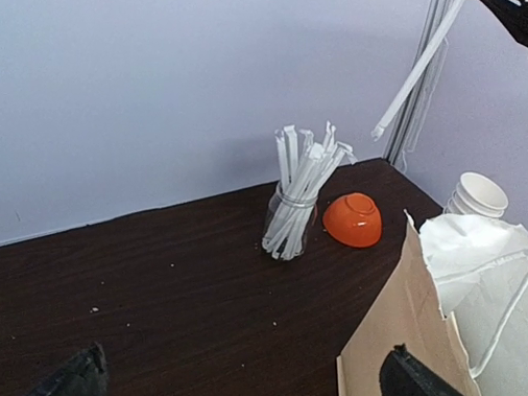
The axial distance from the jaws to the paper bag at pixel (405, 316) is 12.9 cm.
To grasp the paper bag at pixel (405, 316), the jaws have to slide right.
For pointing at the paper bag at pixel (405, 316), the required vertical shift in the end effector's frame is down.
